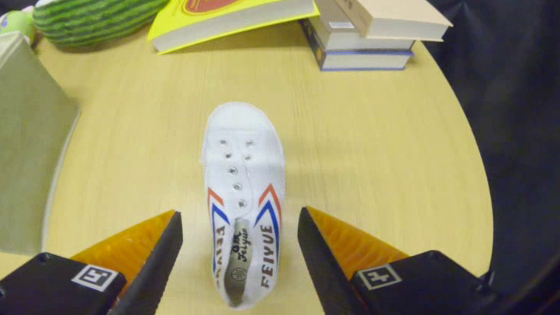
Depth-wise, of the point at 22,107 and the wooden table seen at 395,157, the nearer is the point at 22,107.
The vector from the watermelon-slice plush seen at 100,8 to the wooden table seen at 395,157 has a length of 52 centimeters.
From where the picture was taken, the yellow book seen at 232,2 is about 31 centimeters away.
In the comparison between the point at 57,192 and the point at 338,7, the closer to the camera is the point at 57,192.
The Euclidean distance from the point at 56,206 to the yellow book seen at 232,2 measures 42 centimeters.
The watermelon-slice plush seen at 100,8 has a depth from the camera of 25 centimeters.
